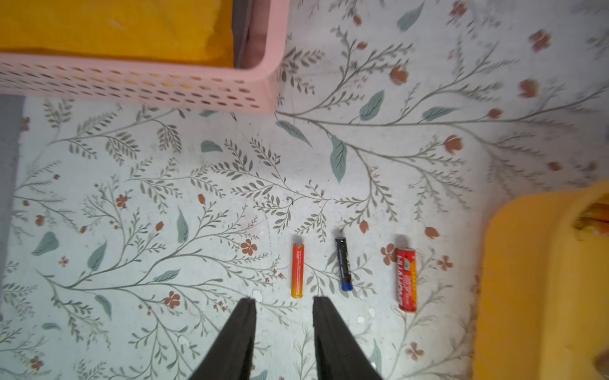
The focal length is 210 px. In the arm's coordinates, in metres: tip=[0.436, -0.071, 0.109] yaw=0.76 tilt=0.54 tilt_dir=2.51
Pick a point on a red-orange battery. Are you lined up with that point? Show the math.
Red-orange battery: at (299, 248)
Where the gripper would land: (302, 254)
Error right in the picture ≈ -0.002 m
Error up in the picture ≈ 0.005 m
Picture right, in the arm's axes = (cos(yaw), sin(yaw)) = (cos(0.76), sin(0.76)) = (0.725, 0.689)
Picture up, in the arm's axes = (-sin(yaw), cos(yaw)) = (-0.689, 0.725)
Move = error right × picture right + error up × picture up = -0.002 × (0.725, 0.689) + 0.005 × (-0.689, 0.725) = (-0.005, 0.002) m
Target = tip + move = (0.436, -0.071) + (-0.005, 0.002) = (0.431, -0.069) m
Distance to move = √((-0.005)² + 0.002²) = 0.005 m
Lined up (within 0.02 m)? 0.005 < 0.02, so yes
